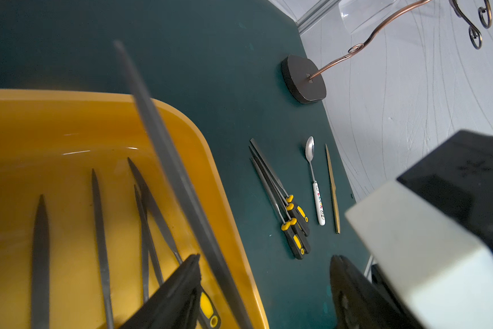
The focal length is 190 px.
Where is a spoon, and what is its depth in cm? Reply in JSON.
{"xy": [316, 194], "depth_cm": 40.3}
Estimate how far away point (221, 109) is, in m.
0.285
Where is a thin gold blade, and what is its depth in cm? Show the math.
Position in the image: (333, 194)
Endpoints: (328, 147), (338, 233)
Size in the image = √((338 − 328)² + (233 − 147)²) = 87 px
Physical size ≈ 21.3 cm
Distance = focal length × physical size / size in the image = 190 × 21.3 / 87 = 46.5 cm
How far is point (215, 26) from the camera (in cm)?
32.8
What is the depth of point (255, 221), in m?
0.269
